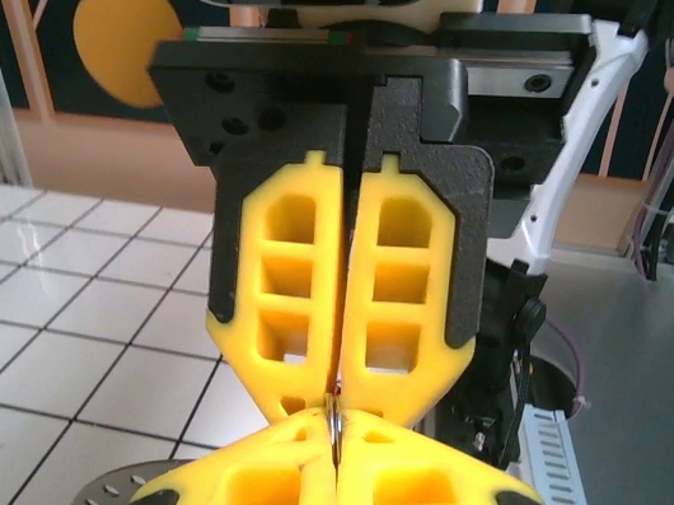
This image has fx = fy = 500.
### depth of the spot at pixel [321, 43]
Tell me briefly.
The camera is separated from the spot at pixel [321, 43] by 4.4 inches.

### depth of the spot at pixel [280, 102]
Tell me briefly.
The camera is separated from the spot at pixel [280, 102] by 4.4 inches.

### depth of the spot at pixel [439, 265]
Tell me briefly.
The camera is separated from the spot at pixel [439, 265] by 3.9 inches.

